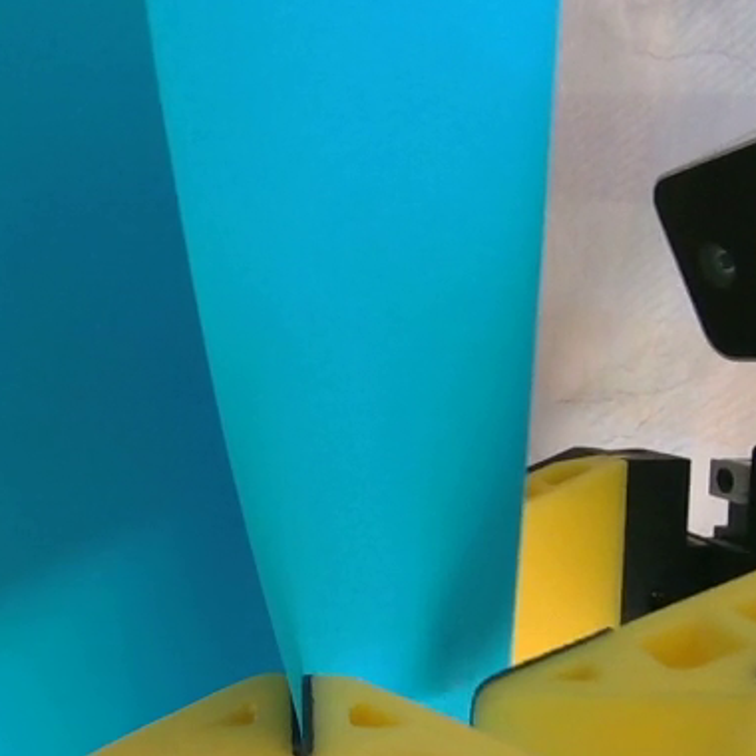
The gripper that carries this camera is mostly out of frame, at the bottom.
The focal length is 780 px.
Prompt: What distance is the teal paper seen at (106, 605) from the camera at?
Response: 0.112m

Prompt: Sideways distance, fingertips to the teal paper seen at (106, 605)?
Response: 0.028m left

